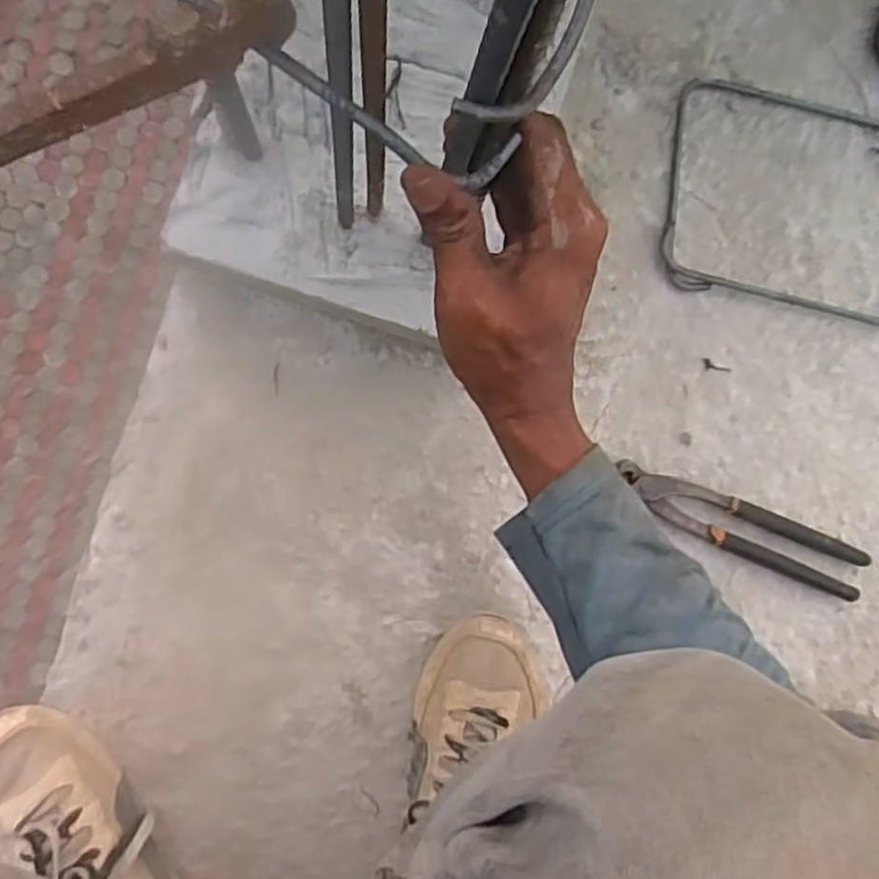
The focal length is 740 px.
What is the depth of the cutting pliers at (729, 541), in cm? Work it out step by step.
Edge pixels: (616, 461), (868, 565)
Real span parallel to the image plane ≈ 21.8 cm
Span in the image = √((868 - 616)² + (565 - 461)²) = 273 px
Depth = focal length · real span / span in the image = 740 · 21.8 / 273 = 59.1 cm
